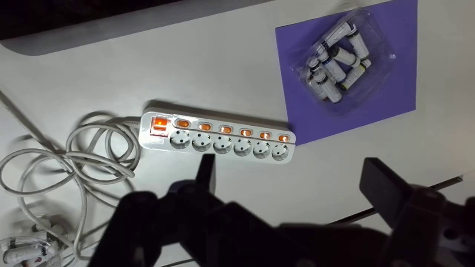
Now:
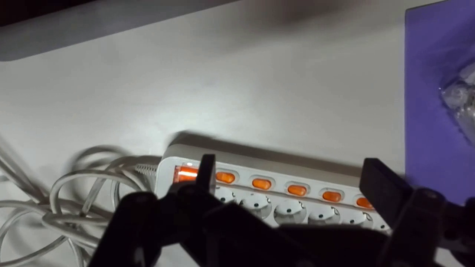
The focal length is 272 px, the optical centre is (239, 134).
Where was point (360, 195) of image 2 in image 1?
[261, 131]
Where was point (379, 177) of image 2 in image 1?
on the gripper
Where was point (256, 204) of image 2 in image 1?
[202, 142]
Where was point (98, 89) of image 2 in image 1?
[98, 73]
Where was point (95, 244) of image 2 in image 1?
[93, 182]
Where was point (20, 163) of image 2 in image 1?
[39, 125]
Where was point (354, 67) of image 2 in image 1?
[251, 58]
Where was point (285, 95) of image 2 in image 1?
[215, 75]
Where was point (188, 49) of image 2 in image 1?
[155, 48]
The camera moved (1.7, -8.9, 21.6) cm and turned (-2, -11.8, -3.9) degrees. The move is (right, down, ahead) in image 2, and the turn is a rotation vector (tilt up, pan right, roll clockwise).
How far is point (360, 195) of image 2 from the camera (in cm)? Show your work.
In image 1: (261, 131)
Lens distortion: small
Corrected for the turn = (261, 131) rotated by (2, 11.8, 3.9) degrees = (320, 125)
Parallax in y = 125 - 195 = -70 px
Pixels from centre = 125 - 134 = -9 px
Depth = (focal length × move down - pixels from centre × move ahead) / parallax = (272 × (-8.9) - (-9) × 21.6) / (-70) = (-2420.8 - (-194.4)) / (-70) = -2226.4 / (-70) = 31.8 cm
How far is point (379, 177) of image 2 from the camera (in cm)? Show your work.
In image 1: it moves with the camera, so can't triangulate
Estimated depth ≈ 14.0 cm
